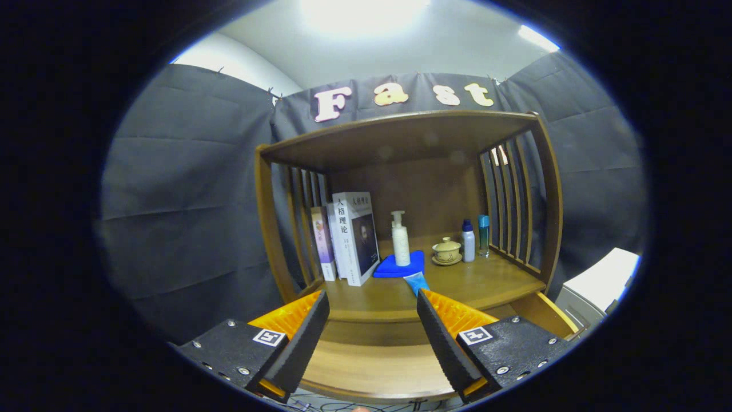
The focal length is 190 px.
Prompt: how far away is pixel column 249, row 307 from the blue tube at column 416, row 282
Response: roughly 87.5 centimetres

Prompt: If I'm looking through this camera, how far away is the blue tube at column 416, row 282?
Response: roughly 39.4 centimetres

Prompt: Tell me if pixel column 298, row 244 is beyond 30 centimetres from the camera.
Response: yes

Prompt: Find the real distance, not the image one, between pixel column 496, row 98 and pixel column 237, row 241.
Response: roughly 170.4 centimetres

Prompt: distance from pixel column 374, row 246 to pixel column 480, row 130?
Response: roughly 45.5 centimetres

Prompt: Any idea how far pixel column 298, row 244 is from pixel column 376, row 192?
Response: roughly 32.7 centimetres

